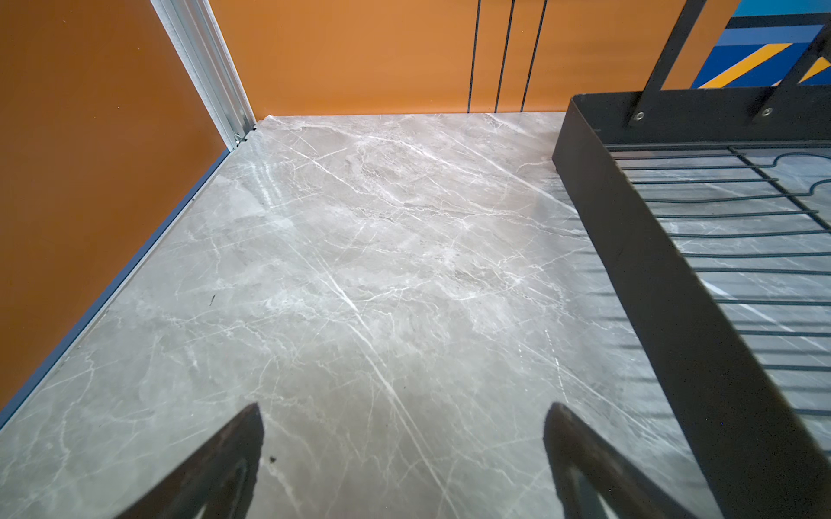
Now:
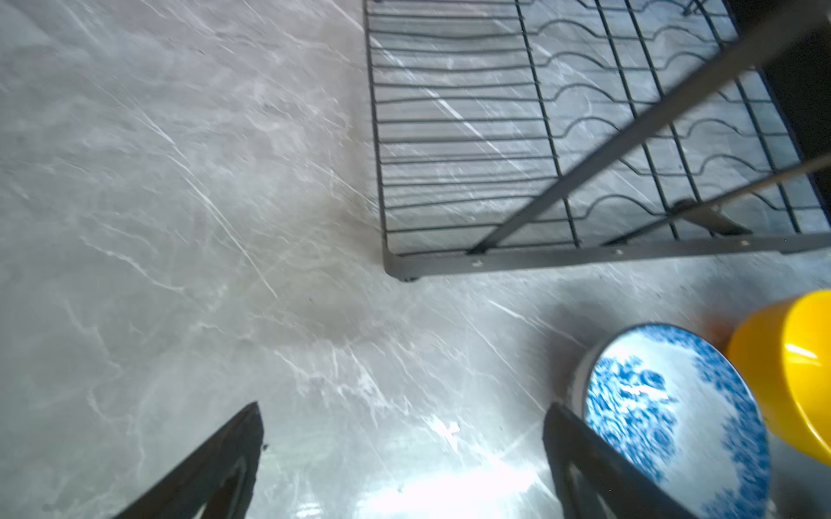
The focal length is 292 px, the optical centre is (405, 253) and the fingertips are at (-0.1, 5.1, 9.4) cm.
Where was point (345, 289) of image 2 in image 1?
out of view
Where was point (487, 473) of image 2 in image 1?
out of view
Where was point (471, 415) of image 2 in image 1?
out of view
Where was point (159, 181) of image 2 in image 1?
[336, 358]
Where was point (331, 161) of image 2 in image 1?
[552, 346]
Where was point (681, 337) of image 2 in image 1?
out of view
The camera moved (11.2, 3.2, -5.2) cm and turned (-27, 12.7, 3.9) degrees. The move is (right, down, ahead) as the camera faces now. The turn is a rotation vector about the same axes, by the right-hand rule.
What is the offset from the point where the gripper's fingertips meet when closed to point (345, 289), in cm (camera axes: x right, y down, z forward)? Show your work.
Match in image 1: out of view, so can't triangulate
Depth ≈ 22.6 cm
Right of the camera ≈ -4.6 cm
Down from the camera ≈ 2.6 cm
Offset = (right, down, depth) - fingertips = (-4.6, 2.6, 22.6) - (-0.1, 5.1, 9.4) = (-4.5, -2.5, 13.2) cm
Between the fingers? no
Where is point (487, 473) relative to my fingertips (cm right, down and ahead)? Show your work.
Match in image 1: out of view, so can't triangulate
Depth ≈ 20.6 cm
Right of the camera ≈ 5.9 cm
Down from the camera ≈ 14.5 cm
Offset = (right, down, depth) - fingertips = (5.9, 14.5, 20.6) - (-0.1, 5.1, 9.4) = (6.0, 9.4, 11.2) cm
Between the fingers? no
